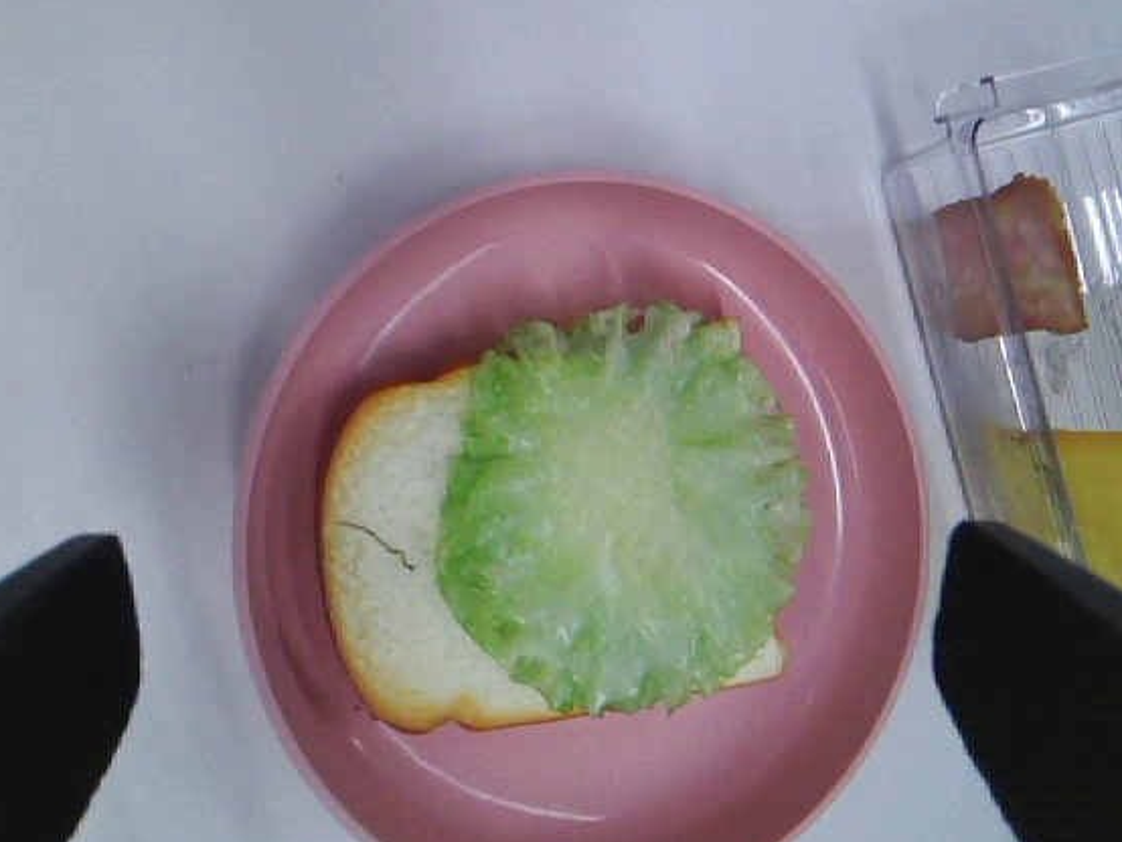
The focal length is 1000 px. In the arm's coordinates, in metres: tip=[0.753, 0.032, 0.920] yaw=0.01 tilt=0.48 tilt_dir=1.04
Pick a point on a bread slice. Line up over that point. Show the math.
Bread slice: at (416, 664)
Spot straight below the gripper: (374, 475)
Gap right in the picture ~ 0.012 m
Gap up in the picture ~ -0.051 m
Picture right, in the arm's axes = (cos(yaw), sin(yaw)) = (cos(0.01), sin(0.01)) = (1.000, 0.010)
Picture up, in the arm's axes = (-sin(yaw), cos(yaw)) = (-0.010, 1.000)
Move = gap right * picture right + gap up * picture up = 0.012 * (1.000, 0.010) + (-0.051) * (-0.010, 1.000) = (0.013, -0.051) m
Target = tip + move = (0.753, 0.032) + (0.013, -0.051) = (0.766, -0.019) m
Distance to move = sqrt(0.013**2 + (-0.051)**2) = 0.053 m
Lined up before the move (within 0.02 m)? 0.053 >= 0.02, so no
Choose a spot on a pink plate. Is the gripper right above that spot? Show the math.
Pink plate: at (713, 784)
Spot straight below the gripper: (374, 475)
Gap right in the picture ~ 0.108 m
Gap up in the picture ~ -0.097 m
Picture right, in the arm's axes = (cos(yaw), sin(yaw)) = (cos(0.01), sin(0.01)) = (1.000, 0.010)
Picture up, in the arm's axes = (-sin(yaw), cos(yaw)) = (-0.010, 1.000)
Move = gap right * picture right + gap up * picture up = 0.108 * (1.000, 0.010) + (-0.097) * (-0.010, 1.000) = (0.109, -0.096) m
Target = tip + move = (0.753, 0.032) + (0.109, -0.096) = (0.862, -0.064) m
Distance to move = sqrt(0.109**2 + (-0.096)**2) = 0.145 m
Lined up (within 0.02 m)? 0.145 >= 0.02, so no
